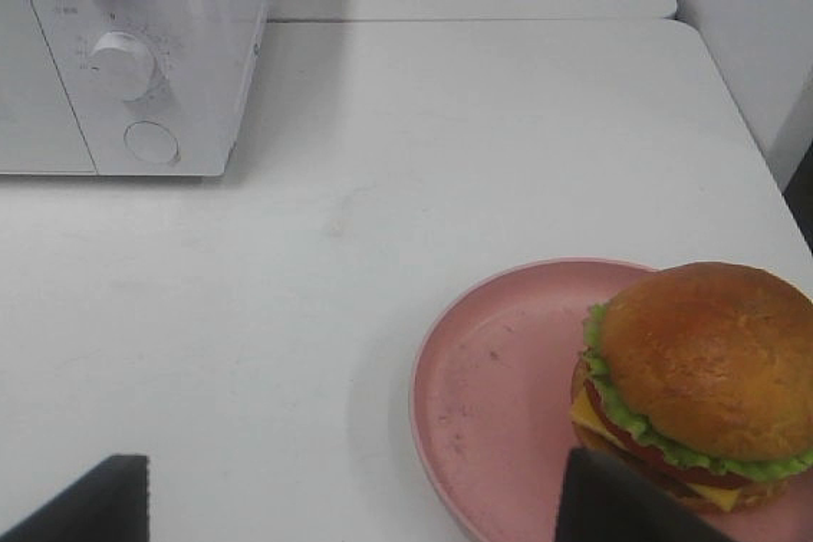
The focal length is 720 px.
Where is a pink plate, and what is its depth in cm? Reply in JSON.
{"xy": [499, 355], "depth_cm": 41.8}
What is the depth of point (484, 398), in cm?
40.1
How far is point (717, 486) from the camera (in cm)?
32.1
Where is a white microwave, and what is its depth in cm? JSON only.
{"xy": [55, 86], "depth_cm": 46.7}
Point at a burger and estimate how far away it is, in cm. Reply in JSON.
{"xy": [693, 381], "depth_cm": 30.7}
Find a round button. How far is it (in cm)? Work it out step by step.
Position in the image: (150, 143)
Edges: (125, 142), (177, 142)
Size in pixels = 177 - 125 = 52 px
Physical size ≈ 3.6 cm
Depth = focal length × physical size / size in pixels = 720 × 3.6 / 52 = 49.8 cm
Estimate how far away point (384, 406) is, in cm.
40.8
